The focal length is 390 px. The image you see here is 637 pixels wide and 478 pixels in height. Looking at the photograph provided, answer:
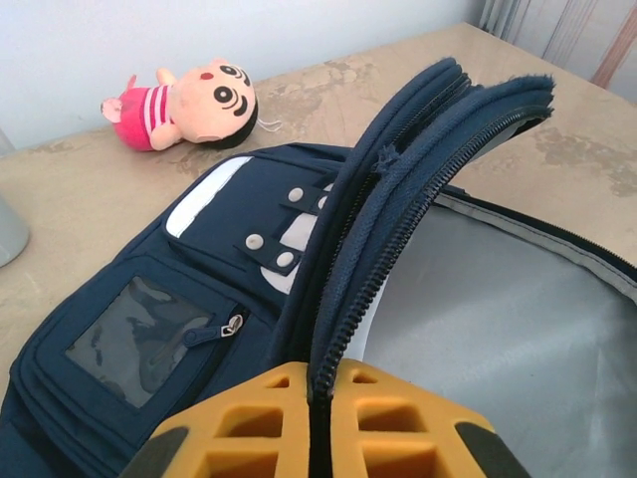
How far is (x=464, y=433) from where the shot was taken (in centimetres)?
6.0

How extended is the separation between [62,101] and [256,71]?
0.308 m

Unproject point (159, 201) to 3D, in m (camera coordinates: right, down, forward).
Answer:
(-0.181, -0.041, 0.452)

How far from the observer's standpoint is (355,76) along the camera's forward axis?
2.117 feet

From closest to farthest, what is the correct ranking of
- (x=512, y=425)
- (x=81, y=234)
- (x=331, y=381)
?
(x=331, y=381) → (x=512, y=425) → (x=81, y=234)

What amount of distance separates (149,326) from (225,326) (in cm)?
5.7

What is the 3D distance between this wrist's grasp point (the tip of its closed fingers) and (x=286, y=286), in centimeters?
21.0

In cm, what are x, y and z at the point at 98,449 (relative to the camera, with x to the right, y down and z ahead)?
(-13.5, 13.3, 23.9)

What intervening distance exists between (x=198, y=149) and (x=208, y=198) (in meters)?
0.178

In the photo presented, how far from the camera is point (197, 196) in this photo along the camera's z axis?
0.367 metres

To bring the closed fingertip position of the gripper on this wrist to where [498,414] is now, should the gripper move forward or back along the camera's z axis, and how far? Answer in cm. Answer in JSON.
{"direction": "forward", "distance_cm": 13.6}

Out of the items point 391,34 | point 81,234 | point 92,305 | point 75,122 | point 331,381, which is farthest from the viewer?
point 391,34

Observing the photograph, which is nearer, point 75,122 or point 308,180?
point 308,180

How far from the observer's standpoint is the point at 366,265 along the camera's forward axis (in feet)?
0.279

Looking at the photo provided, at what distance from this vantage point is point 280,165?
0.387m

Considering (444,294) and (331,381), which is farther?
(444,294)

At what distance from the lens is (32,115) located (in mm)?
557

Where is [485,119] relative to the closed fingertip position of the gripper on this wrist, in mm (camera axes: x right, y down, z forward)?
(41, -63, 0)

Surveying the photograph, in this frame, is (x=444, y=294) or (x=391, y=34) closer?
(x=444, y=294)

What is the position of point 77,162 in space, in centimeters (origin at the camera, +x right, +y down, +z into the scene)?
(-30.6, -9.5, 49.5)

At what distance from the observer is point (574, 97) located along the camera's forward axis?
610mm

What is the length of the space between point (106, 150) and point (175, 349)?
0.350 meters

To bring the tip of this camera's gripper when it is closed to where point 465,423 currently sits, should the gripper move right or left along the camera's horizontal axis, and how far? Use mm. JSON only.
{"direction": "right", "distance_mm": 23}

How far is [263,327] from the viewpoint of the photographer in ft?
0.952

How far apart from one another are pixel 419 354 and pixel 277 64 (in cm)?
60.3

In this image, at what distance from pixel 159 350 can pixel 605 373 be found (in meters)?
0.296

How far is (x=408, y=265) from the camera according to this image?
29.5cm
